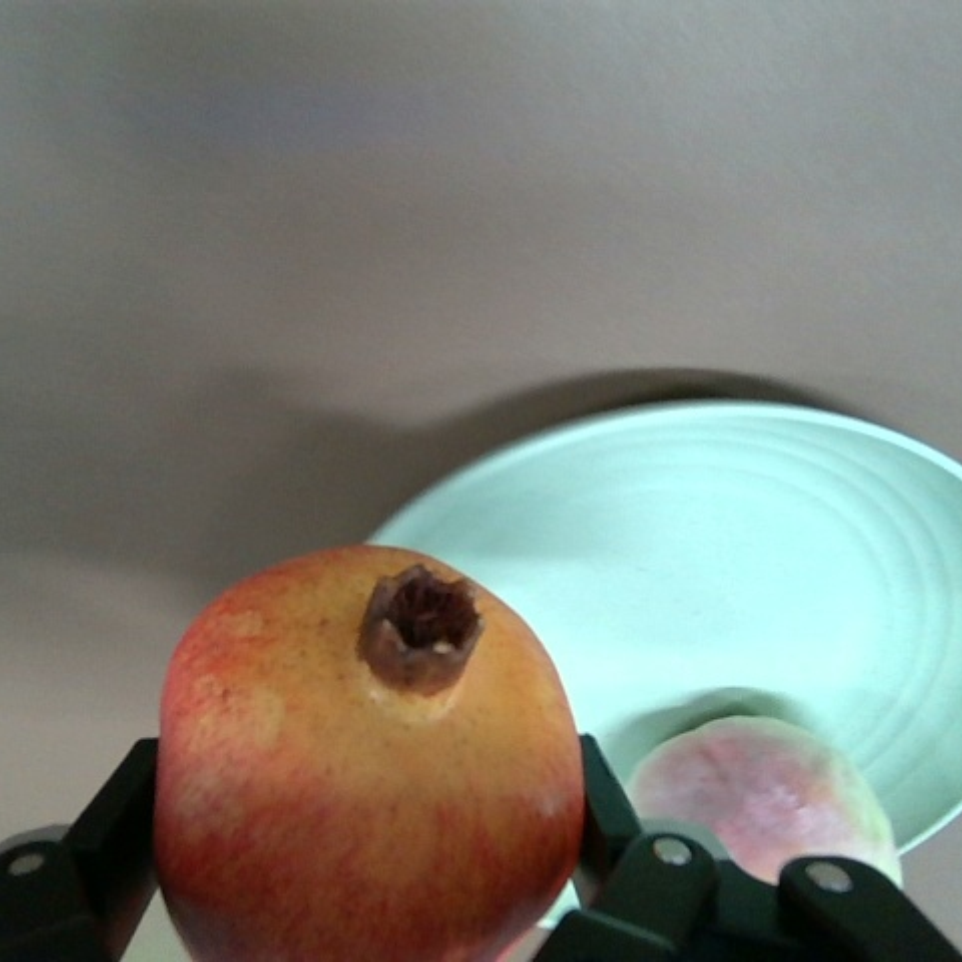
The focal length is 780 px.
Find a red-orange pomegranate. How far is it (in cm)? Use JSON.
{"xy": [367, 774], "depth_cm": 11.1}
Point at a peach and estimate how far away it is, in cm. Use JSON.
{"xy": [766, 792], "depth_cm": 21.7}
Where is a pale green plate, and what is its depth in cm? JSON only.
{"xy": [774, 542], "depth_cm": 22.2}
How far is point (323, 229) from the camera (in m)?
0.187
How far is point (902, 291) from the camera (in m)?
0.191
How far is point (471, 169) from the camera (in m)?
0.179
